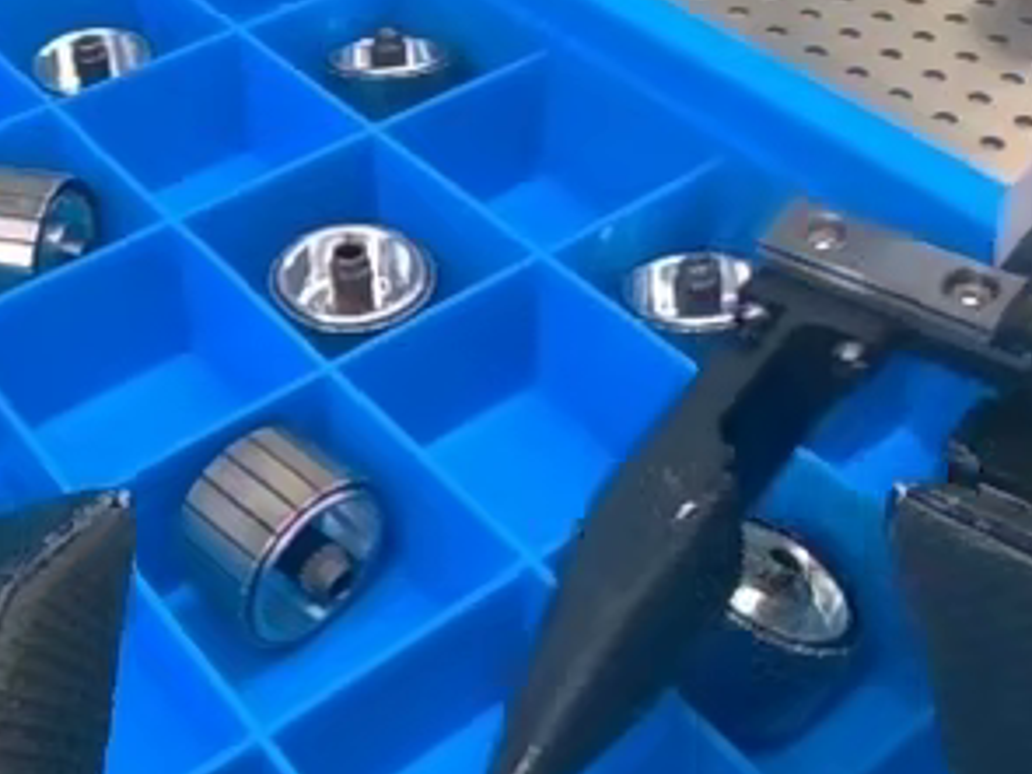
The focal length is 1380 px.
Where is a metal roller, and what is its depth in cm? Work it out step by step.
Pixel: (278, 527)
Edges: (212, 463), (351, 601)
Span in the image = √((351 − 212)² + (601 − 463)²) = 196 px
Real span ≈ 3.5 cm
Distance from the camera = focal length × real span ÷ span in the image = 1380 × 3.5 ÷ 196 = 24.6 cm
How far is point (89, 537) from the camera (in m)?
0.094
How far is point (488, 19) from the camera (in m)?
0.333
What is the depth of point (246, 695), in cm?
24.1
